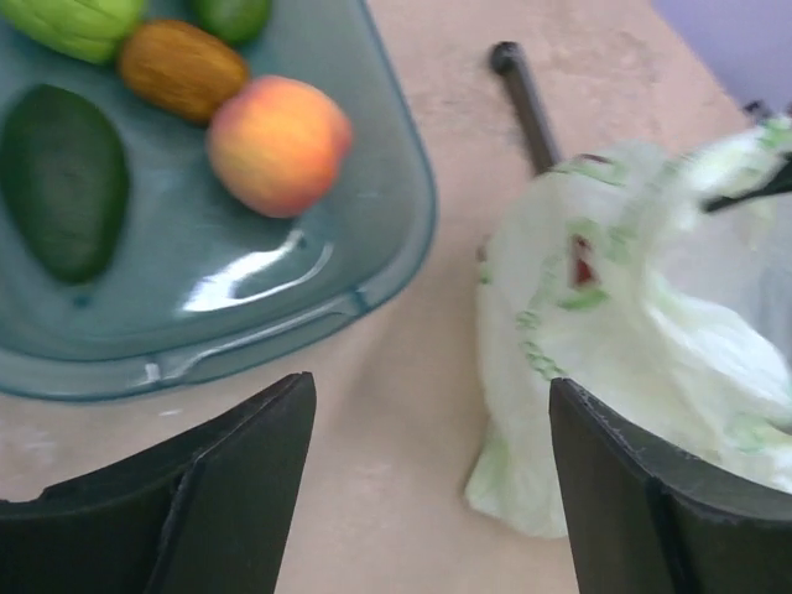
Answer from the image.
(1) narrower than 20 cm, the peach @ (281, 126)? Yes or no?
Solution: Yes.
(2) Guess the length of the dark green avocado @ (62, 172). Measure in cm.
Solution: Around 8.6 cm.
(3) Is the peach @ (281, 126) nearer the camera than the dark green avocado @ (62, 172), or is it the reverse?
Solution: The dark green avocado.
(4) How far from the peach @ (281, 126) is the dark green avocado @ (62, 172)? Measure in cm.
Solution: Around 10.4 cm.
